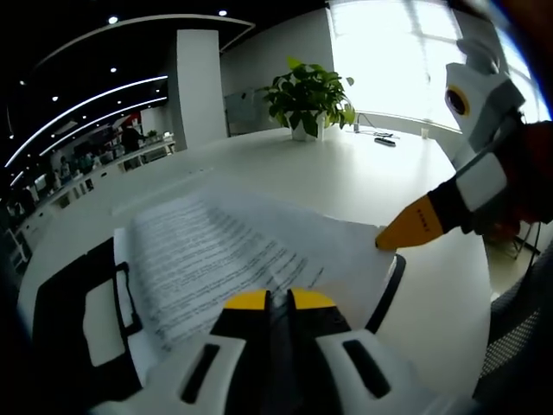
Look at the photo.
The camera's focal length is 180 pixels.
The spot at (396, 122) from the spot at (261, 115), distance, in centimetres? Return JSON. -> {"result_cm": 212.0}
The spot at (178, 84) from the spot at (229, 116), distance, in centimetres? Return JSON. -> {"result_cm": 142.4}
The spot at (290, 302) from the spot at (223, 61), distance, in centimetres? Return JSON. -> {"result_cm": 456.4}
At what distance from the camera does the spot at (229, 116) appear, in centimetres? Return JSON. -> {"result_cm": 321.1}
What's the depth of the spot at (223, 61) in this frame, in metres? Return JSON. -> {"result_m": 2.968}
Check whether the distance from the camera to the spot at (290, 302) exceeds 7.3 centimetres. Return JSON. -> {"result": true}
